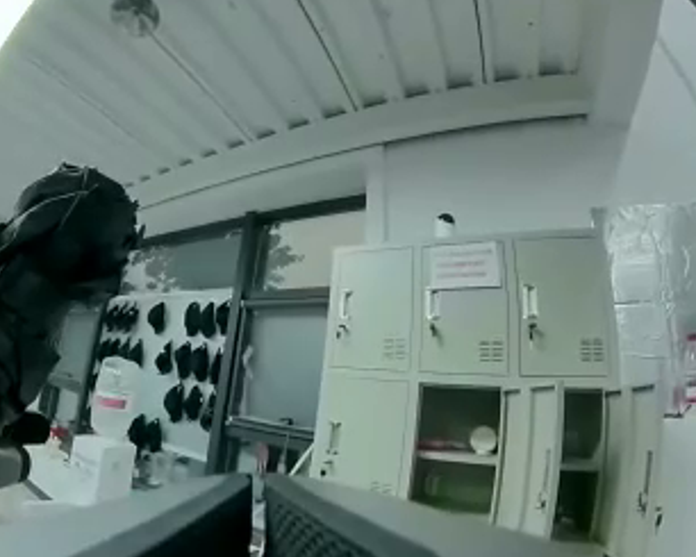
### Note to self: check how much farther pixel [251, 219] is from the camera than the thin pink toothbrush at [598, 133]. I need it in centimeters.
No thin pink toothbrush in view, so I can't say.

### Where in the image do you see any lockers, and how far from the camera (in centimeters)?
[478, 362], 103 cm

